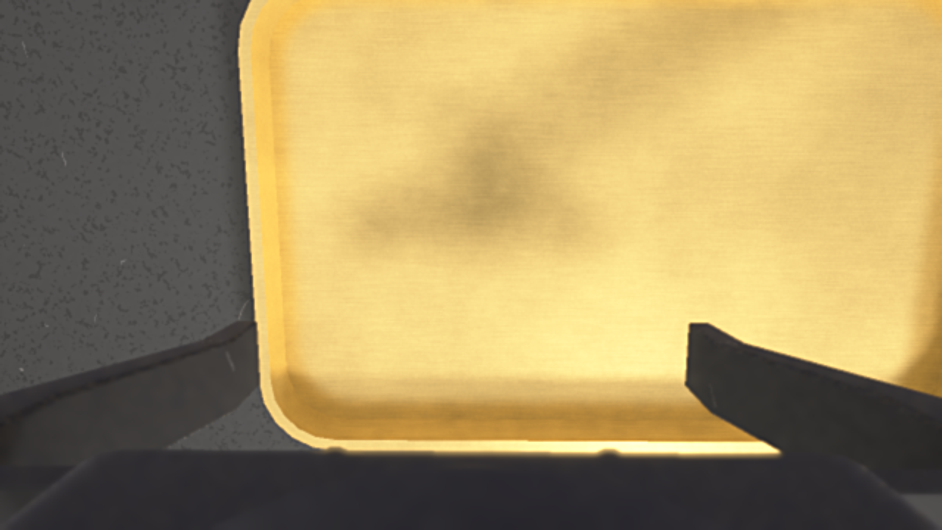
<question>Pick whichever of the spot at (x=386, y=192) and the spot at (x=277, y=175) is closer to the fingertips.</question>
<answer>The spot at (x=386, y=192) is nearer.</answer>
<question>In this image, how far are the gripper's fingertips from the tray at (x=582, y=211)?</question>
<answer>0.11 m, roughly.</answer>
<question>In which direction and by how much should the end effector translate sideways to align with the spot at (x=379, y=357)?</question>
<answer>Around 0.04 m to the left.</answer>
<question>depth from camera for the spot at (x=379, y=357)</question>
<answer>It's about 0.27 m away.</answer>
